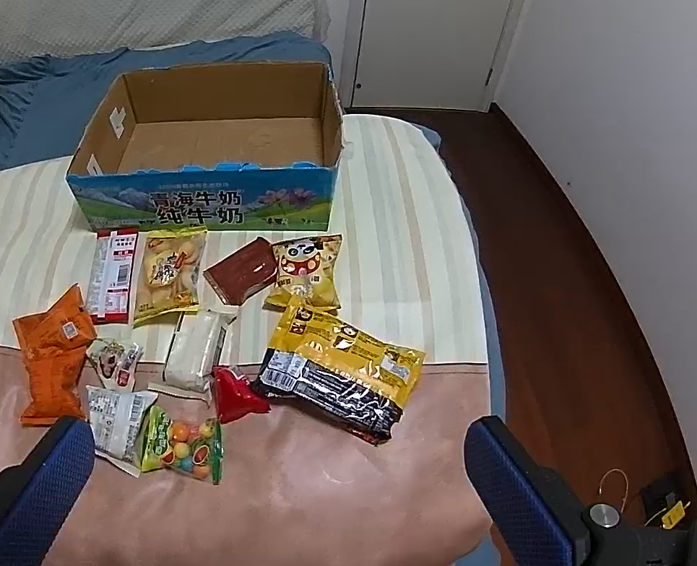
If you stretched a string from the point at (472, 344) straight to the point at (375, 293), how long would it be?
Answer:
Roughly 129 mm in a straight line.
Report the depth value at the white packet seen at (114, 418).
Answer:
About 394 mm.
Where in the image can you see an orange snack bag?
Answer:
(51, 357)
